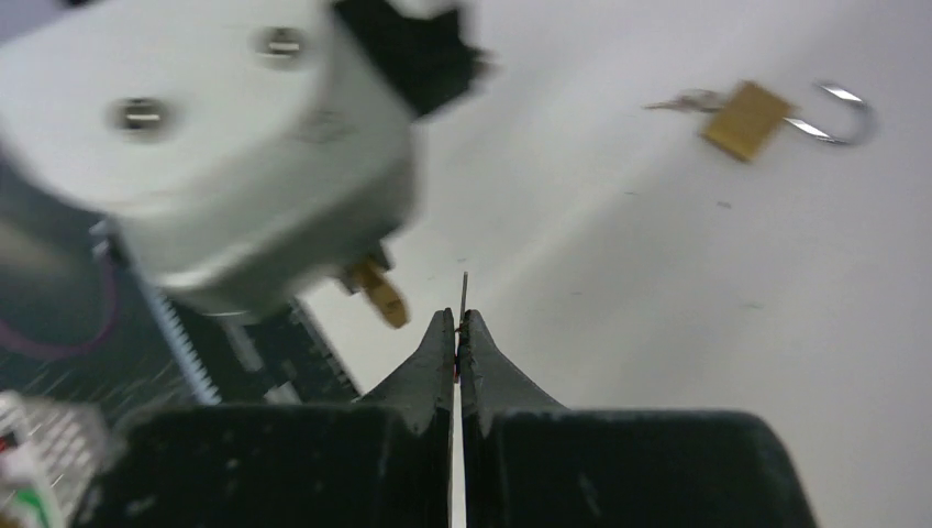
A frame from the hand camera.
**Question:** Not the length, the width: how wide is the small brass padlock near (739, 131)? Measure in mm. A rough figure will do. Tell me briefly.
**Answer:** Somewhere near 49 millimetres.

